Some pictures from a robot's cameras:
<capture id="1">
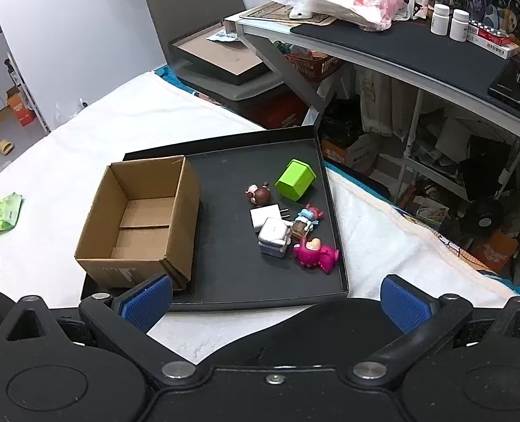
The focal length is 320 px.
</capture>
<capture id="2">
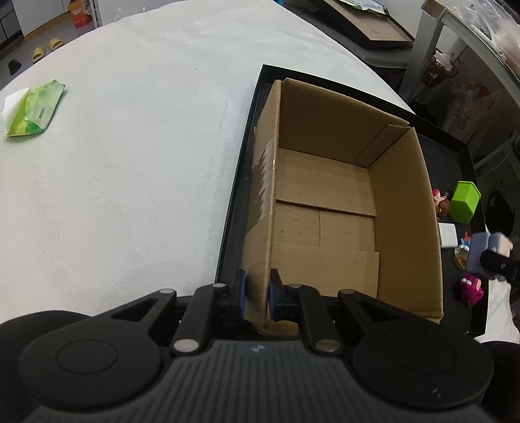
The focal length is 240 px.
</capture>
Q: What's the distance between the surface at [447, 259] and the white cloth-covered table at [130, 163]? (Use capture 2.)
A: about 422 mm
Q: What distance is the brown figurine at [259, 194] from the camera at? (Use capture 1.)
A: about 511 mm
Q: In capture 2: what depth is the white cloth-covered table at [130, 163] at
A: about 233 mm
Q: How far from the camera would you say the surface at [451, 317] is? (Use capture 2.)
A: about 230 mm
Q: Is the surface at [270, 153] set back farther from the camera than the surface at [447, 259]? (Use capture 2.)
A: no
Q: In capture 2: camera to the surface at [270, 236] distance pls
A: about 134 mm
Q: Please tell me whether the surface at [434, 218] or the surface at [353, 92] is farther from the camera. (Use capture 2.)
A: the surface at [353, 92]
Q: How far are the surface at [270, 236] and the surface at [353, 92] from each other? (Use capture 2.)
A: about 274 mm
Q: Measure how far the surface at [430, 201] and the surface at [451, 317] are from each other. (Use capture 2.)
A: about 204 mm
